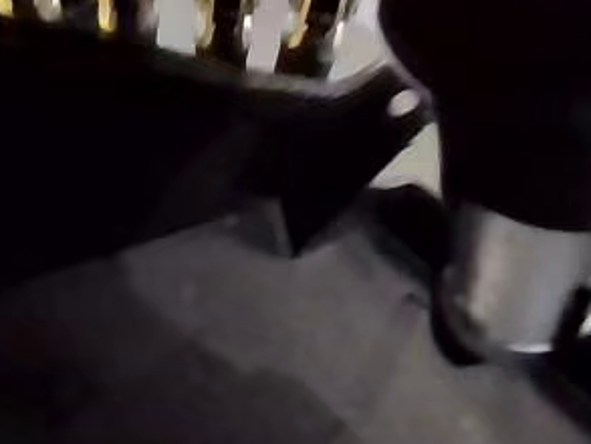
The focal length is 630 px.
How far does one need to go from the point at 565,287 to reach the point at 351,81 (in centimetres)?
7.5

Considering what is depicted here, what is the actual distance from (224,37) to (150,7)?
20 millimetres

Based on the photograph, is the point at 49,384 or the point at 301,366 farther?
the point at 301,366

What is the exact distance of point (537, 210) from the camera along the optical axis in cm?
8.5

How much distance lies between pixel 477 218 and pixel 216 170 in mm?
59

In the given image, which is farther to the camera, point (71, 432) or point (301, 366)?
point (301, 366)

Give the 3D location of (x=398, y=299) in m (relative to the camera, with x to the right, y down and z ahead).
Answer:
(0.029, 0.023, 0.197)

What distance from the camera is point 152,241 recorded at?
11.9cm

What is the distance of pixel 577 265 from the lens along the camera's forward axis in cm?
9.3

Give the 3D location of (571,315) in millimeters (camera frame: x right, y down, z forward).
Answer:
(39, 13, 100)

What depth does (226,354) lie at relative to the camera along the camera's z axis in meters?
0.122

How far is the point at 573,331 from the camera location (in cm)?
10.4

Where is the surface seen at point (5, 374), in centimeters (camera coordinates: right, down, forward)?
(-4.1, 2.1, 8.4)

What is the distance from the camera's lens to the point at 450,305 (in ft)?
0.343

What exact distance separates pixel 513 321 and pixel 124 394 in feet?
0.192

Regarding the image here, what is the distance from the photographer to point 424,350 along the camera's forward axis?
18.5cm

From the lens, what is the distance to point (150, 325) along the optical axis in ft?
0.370

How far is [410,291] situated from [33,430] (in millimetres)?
142

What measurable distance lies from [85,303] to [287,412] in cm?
4.1

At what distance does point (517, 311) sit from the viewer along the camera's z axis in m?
0.099

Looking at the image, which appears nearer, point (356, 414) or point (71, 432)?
point (71, 432)
